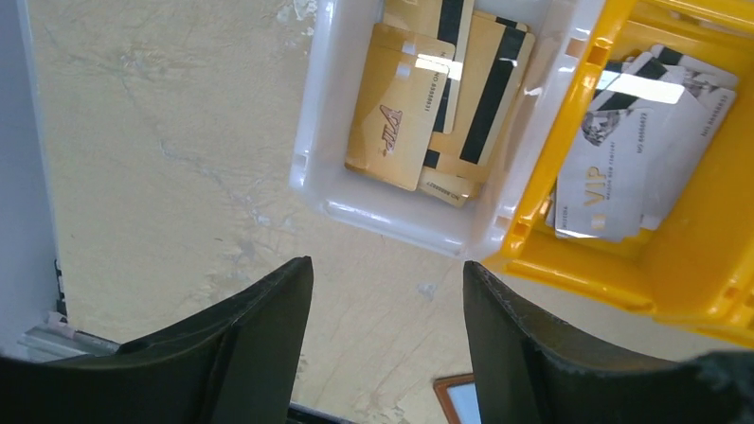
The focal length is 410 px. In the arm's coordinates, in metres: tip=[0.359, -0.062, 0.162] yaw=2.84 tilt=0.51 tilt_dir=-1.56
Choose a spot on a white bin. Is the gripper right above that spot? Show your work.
White bin: pixel (403, 211)
Spot straight below the gripper: (428, 164)
Gap right in the image ≈ -0.015 m
Gap up in the image ≈ -0.027 m
Image right, in the arm's axes = (cos(yaw), sin(yaw)) = (cos(2.84), sin(2.84)) = (-0.955, 0.297)
Image up, in the arm's axes = (-sin(yaw), cos(yaw)) = (-0.297, -0.955)
Move = gap right * image right + gap up * image up = -0.015 * (-0.955, 0.297) + (-0.027) * (-0.297, -0.955) = (0.022, 0.021) m
New position = tip + move = (0.359, -0.062) + (0.022, 0.021) = (0.381, -0.041) m
Length of the move = sqrt(0.022^2 + 0.021^2) = 0.030 m
Lined up (within 0.02 m)? 0.030 >= 0.02, so no
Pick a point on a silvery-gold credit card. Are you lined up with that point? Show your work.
Silvery-gold credit card: pixel (603, 170)
Spot straight below the gripper: (428, 164)
Gap right in the image ≈ 0.112 m
Gap up in the image ≈ 0.002 m
Image right, in the arm's axes = (cos(yaw), sin(yaw)) = (cos(2.84), sin(2.84)) = (-0.955, 0.297)
Image up, in the arm's axes = (-sin(yaw), cos(yaw)) = (-0.297, -0.955)
Move = gap right * image right + gap up * image up = 0.112 * (-0.955, 0.297) + 0.002 * (-0.297, -0.955) = (-0.108, 0.031) m
New position = tip + move = (0.359, -0.062) + (-0.108, 0.031) = (0.251, -0.031) m
Length of the move = sqrt((-0.108)^2 + 0.031^2) = 0.112 m
Lined up (within 0.02 m)? 0.112 >= 0.02, so no
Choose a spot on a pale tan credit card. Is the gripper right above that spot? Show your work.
Pale tan credit card: pixel (403, 79)
Spot straight below the gripper: (428, 164)
Gap right in the image ≈ -0.018 m
Gap up in the image ≈ 0.056 m
Image right, in the arm's axes = (cos(yaw), sin(yaw)) = (cos(2.84), sin(2.84)) = (-0.955, 0.297)
Image up, in the arm's axes = (-sin(yaw), cos(yaw)) = (-0.297, -0.955)
Move = gap right * image right + gap up * image up = -0.018 * (-0.955, 0.297) + 0.056 * (-0.297, -0.955) = (0.001, -0.059) m
New position = tip + move = (0.359, -0.062) + (0.001, -0.059) = (0.360, -0.121) m
Length of the move = sqrt(0.001^2 + (-0.059)^2) = 0.059 m
Lined up (within 0.02 m)? 0.059 >= 0.02, so no
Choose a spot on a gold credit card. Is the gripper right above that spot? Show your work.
Gold credit card: pixel (500, 44)
Spot straight below the gripper: (428, 164)
Gap right in the image ≈ 0.041 m
Gap up in the image ≈ 0.078 m
Image right, in the arm's axes = (cos(yaw), sin(yaw)) = (cos(2.84), sin(2.84)) = (-0.955, 0.297)
Image up, in the arm's axes = (-sin(yaw), cos(yaw)) = (-0.297, -0.955)
Move = gap right * image right + gap up * image up = 0.041 * (-0.955, 0.297) + 0.078 * (-0.297, -0.955) = (-0.062, -0.062) m
New position = tip + move = (0.359, -0.062) + (-0.062, -0.062) = (0.297, -0.124) m
Length of the move = sqrt((-0.062)^2 + (-0.062)^2) = 0.088 m
Lined up (within 0.02 m)? 0.088 >= 0.02, so no
